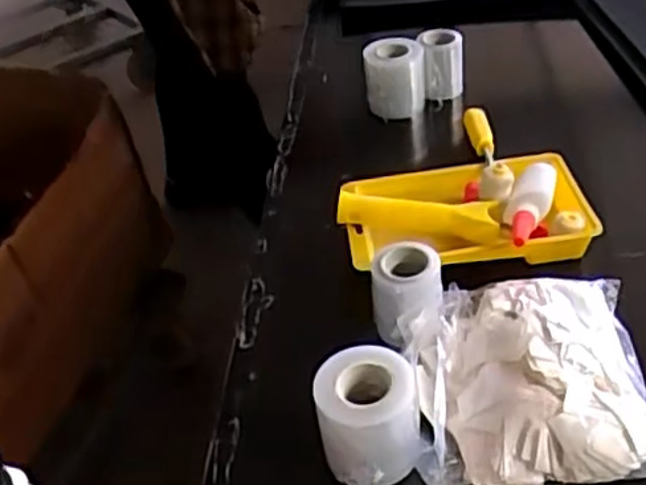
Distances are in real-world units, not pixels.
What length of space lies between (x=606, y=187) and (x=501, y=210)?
401 mm

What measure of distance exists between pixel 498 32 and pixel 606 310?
0.594 m

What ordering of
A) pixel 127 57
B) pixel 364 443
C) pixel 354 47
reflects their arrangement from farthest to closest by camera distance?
pixel 127 57
pixel 354 47
pixel 364 443

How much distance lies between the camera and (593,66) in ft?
3.608

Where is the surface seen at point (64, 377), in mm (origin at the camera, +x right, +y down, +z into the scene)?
(-468, 242, 1519)

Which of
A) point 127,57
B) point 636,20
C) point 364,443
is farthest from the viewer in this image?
point 127,57

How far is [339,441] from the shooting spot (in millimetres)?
501

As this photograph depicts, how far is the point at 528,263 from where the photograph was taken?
0.657 meters

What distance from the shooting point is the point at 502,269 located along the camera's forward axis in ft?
2.152

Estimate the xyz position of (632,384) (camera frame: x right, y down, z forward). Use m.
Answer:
(0.204, 0.094, 0.530)

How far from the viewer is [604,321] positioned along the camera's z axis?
1.920ft

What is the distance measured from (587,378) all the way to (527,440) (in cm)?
6.1

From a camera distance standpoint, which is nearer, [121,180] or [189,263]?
[121,180]

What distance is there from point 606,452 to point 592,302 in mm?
133

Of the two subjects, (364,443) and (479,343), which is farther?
(479,343)

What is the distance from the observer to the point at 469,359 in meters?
0.570

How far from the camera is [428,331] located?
22.62 inches

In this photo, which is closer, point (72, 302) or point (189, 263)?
point (72, 302)

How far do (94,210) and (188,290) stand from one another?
1.824ft

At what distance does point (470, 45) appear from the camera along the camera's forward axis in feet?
3.643

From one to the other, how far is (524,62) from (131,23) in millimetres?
1958

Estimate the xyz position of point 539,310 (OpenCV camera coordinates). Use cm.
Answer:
(15.5, 4.9, 57.5)

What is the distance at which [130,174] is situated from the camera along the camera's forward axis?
1519 millimetres
